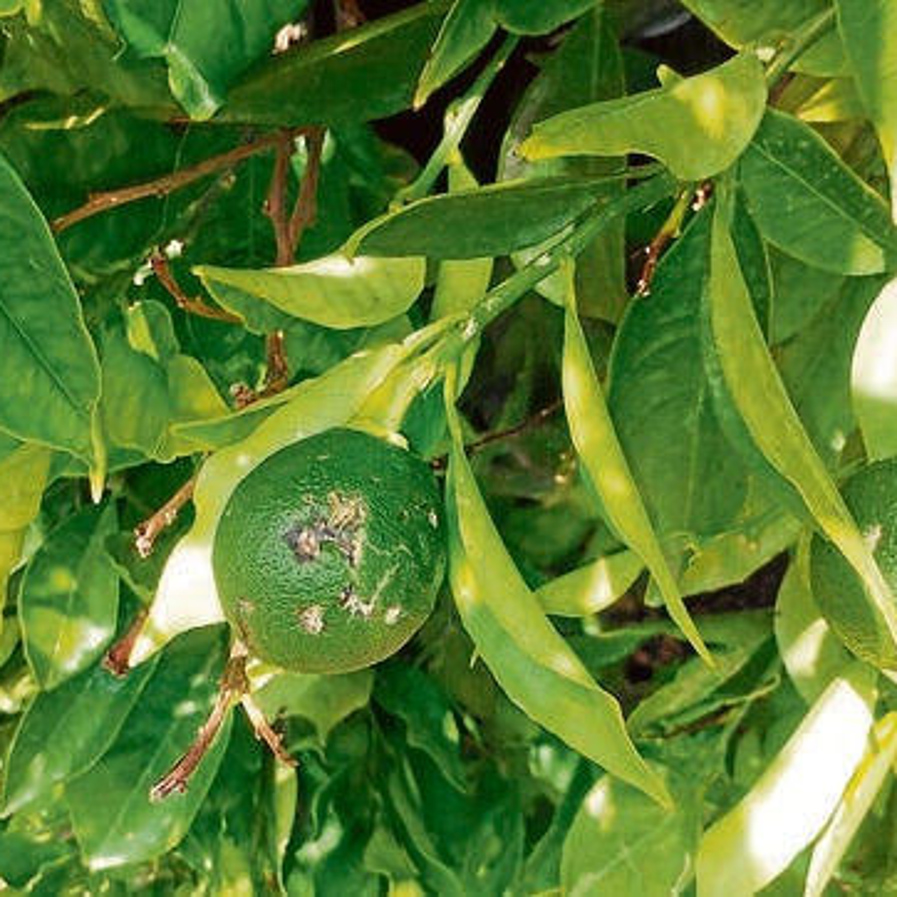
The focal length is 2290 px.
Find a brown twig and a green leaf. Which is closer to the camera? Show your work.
Brown twig: pixel (164, 182), depth: about 58.9 cm
Green leaf: pixel (781, 417), depth: about 45.1 cm
Compare the depths: 45.1 < 58.9
Closer to the camera: green leaf
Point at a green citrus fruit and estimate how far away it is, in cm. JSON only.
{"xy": [330, 553], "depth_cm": 47.2}
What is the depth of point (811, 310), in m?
0.568
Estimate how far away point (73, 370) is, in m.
0.486
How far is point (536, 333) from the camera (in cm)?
73.4
